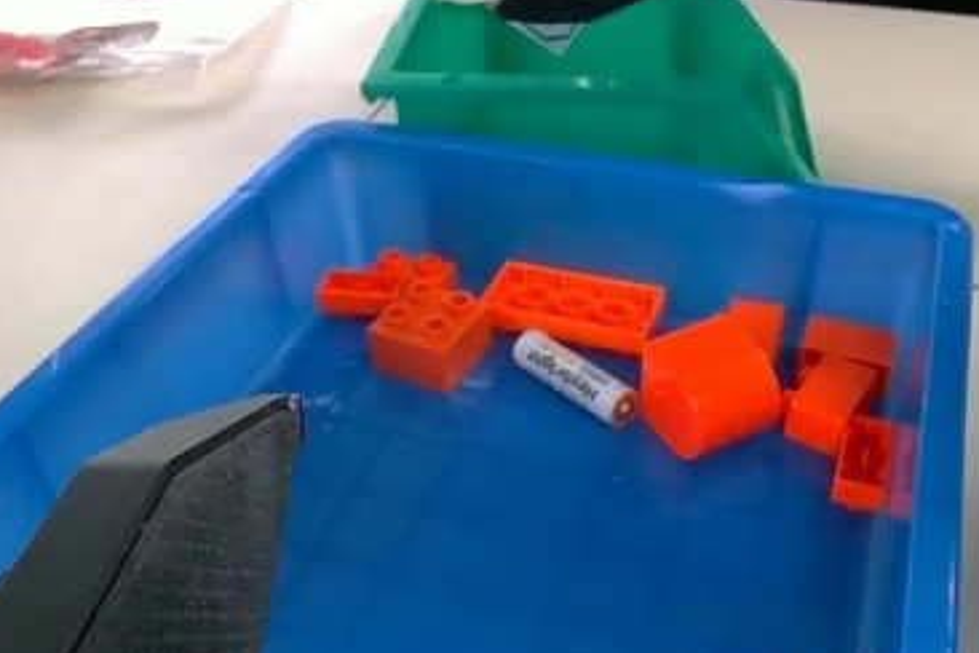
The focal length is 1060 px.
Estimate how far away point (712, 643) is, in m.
0.264
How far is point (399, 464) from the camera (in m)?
0.316
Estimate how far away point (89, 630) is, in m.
0.062
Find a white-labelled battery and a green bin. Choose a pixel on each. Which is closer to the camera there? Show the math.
White-labelled battery: at (573, 376), depth ~ 32.9 cm
Green bin: at (704, 119), depth ~ 36.4 cm
Compare the depths: 32.9 < 36.4
Answer: white-labelled battery
